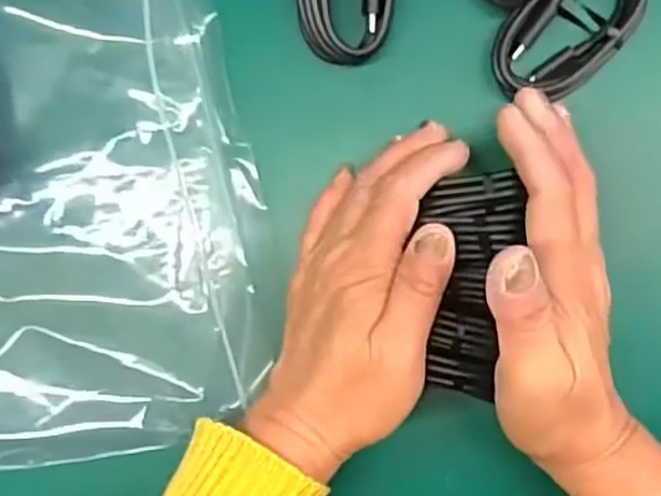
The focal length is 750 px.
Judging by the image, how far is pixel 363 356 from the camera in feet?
0.900

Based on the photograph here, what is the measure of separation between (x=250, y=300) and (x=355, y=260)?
7.7 centimetres

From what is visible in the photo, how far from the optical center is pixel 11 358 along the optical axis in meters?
0.366

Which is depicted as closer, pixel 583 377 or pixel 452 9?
pixel 583 377

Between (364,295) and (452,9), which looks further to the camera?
(452,9)

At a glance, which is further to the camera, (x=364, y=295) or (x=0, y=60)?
(x=0, y=60)

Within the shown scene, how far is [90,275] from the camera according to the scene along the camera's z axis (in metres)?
0.361

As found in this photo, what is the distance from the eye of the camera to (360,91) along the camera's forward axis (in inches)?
14.24

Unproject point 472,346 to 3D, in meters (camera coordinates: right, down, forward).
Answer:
(0.060, 0.041, 0.304)

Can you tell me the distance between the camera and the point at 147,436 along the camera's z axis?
339 millimetres

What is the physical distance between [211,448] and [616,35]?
238mm

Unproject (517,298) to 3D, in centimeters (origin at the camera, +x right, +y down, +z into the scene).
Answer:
(6.4, 1.8, 25.0)

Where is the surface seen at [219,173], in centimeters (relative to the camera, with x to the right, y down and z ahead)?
(-4.8, -3.2, 35.5)

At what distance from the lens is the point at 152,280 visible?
35.6 cm

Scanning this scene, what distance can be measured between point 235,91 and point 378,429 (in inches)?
6.48

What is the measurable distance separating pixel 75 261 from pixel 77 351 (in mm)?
42

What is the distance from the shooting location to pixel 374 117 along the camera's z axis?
0.362m

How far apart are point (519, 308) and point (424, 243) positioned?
0.160 feet

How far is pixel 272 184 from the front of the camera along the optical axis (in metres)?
0.358

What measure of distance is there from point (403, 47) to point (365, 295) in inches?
5.20

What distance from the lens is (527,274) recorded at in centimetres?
24.9
